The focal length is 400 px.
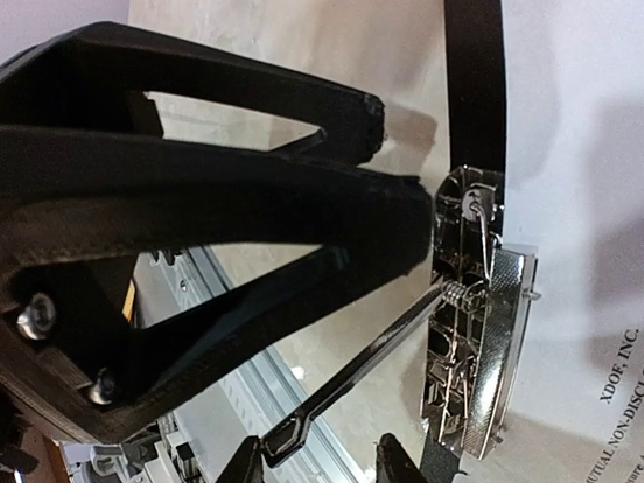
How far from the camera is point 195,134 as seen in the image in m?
0.255

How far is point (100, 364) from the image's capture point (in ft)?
0.212

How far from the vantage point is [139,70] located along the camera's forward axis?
0.252ft

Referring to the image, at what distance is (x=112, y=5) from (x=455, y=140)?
1.593 ft

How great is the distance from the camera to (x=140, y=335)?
7.6 centimetres

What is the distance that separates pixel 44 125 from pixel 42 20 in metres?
0.462

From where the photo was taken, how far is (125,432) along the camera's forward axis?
0.231 ft

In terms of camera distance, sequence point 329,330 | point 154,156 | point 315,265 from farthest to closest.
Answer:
point 329,330
point 315,265
point 154,156

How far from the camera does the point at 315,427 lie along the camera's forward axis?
0.675 feet

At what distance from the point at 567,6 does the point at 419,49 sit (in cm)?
4.8

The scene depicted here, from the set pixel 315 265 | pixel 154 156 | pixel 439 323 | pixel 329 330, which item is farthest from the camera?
pixel 329 330

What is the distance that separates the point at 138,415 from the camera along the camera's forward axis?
0.069m

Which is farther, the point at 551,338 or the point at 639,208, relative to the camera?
the point at 551,338

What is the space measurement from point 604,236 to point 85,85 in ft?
0.394

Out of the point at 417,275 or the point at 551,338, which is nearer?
the point at 551,338

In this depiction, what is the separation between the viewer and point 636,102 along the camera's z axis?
2.26 inches

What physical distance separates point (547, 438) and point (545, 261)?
0.050 m

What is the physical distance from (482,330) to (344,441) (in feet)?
0.387

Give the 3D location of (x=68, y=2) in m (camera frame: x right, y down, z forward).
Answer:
(-0.302, -0.288, 0.350)

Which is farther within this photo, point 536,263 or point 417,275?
point 417,275

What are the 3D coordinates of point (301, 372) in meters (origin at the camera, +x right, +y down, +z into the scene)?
(-0.011, 0.069, 0.203)

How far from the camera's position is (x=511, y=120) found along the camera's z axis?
3.24 inches

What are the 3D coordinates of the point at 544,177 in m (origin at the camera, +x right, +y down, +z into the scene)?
(0.049, -0.014, 0.078)
